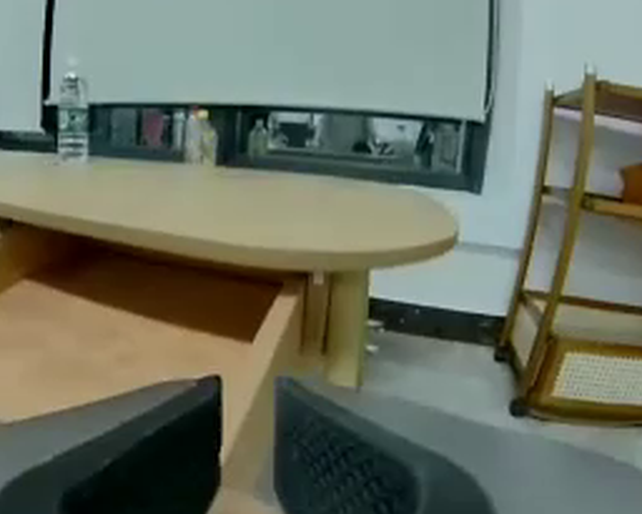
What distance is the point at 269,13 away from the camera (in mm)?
1075

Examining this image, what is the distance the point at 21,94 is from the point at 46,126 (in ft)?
0.745

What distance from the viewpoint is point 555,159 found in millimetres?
899

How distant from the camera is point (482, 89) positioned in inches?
41.70

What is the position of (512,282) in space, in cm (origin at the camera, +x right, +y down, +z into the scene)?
(52.0, 7.6, 100.9)

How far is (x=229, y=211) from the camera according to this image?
367 millimetres

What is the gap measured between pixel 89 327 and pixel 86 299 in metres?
0.052

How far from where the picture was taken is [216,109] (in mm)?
1227

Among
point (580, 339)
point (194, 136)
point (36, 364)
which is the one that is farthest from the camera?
point (194, 136)

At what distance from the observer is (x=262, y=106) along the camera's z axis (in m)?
1.177

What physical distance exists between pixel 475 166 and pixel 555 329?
2.002 feet

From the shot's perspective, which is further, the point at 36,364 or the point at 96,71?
the point at 96,71

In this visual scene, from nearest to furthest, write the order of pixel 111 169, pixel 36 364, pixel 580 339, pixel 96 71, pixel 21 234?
pixel 36 364
pixel 21 234
pixel 111 169
pixel 580 339
pixel 96 71

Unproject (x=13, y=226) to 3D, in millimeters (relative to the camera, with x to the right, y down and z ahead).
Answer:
(-346, -25, 344)

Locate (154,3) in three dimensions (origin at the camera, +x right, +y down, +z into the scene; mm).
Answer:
(-593, -928, 1108)

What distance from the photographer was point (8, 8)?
1.179 metres

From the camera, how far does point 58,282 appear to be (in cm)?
37.6

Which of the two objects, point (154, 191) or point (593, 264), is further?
point (593, 264)

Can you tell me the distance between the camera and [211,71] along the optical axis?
1.161 metres

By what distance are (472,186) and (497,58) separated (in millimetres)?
405

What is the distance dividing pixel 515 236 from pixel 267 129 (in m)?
0.898

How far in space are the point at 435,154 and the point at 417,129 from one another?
0.106m

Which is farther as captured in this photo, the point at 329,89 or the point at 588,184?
the point at 329,89
